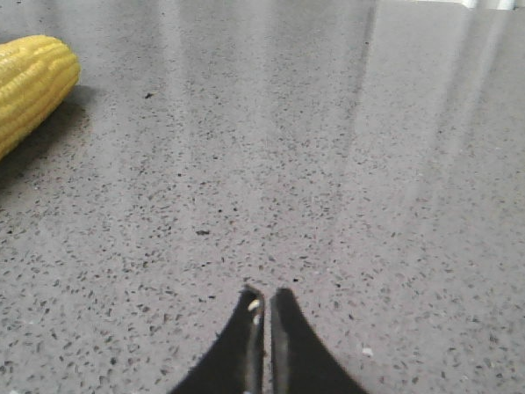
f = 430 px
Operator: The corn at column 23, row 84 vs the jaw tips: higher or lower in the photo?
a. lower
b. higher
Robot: b
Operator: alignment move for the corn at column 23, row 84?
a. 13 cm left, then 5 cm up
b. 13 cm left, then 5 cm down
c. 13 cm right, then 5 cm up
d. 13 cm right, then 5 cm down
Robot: a
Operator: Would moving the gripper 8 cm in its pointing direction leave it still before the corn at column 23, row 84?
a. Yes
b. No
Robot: a
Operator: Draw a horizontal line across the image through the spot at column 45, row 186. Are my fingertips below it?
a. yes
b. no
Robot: a
